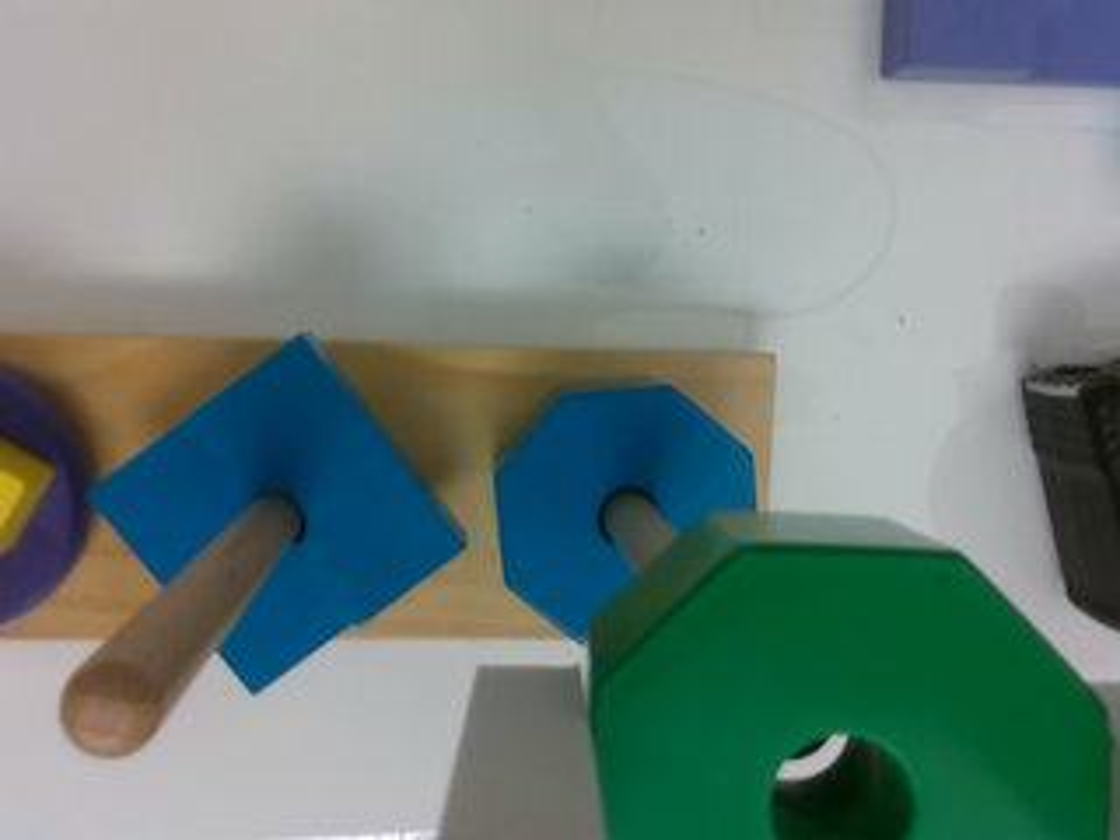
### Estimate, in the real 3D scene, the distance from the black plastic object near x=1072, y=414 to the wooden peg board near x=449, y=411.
About 7 inches, straight-line.

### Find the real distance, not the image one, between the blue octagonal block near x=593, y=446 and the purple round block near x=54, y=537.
approx 6 inches

